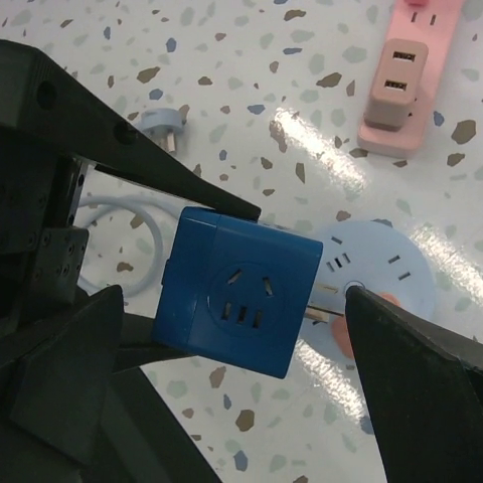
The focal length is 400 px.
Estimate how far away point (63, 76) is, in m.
0.112
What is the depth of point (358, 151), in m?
0.309
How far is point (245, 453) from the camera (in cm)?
31.4
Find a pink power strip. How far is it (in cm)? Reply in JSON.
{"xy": [421, 20], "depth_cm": 27.3}
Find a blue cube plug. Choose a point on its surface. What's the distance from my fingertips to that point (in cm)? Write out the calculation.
Where the fingertips would meet: at (233, 295), depth ≈ 14.9 cm
Blue cube plug: at (239, 276), depth ≈ 15.7 cm
Ahead = object depth - fingertip depth = 15.7 - 14.9 = 0.8 cm
Right of the fingertips ≈ 0.2 cm
Down from the fingertips ≈ -0.7 cm
Total distance = sqrt(ahead^2 + right^2 + down^2) = sqrt(0.8^2 + 0.2^2 + (-0.7)^2) = 1.1 cm
